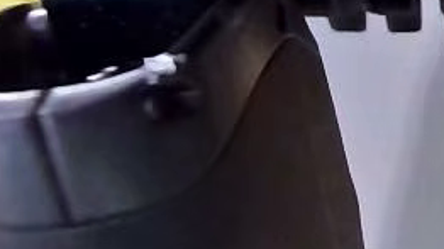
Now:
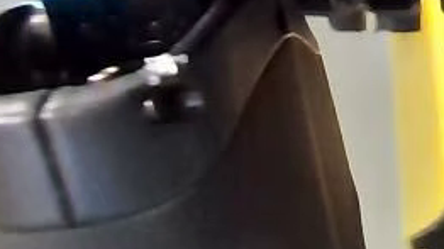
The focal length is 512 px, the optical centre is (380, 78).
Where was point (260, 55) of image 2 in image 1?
on the gripper
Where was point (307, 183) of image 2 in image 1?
on the gripper
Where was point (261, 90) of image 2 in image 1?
on the gripper
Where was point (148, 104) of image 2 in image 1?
on the gripper
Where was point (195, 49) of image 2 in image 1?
on the gripper
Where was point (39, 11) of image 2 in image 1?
on the gripper
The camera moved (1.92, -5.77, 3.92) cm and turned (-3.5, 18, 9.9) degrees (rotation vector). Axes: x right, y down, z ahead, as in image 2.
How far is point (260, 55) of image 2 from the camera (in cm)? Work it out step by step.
Match in image 1: it moves with the camera, so can't triangulate
Estimated depth ≈ 6.2 cm
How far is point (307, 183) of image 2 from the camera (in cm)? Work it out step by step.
Match in image 1: it moves with the camera, so can't triangulate
Estimated depth ≈ 6.6 cm
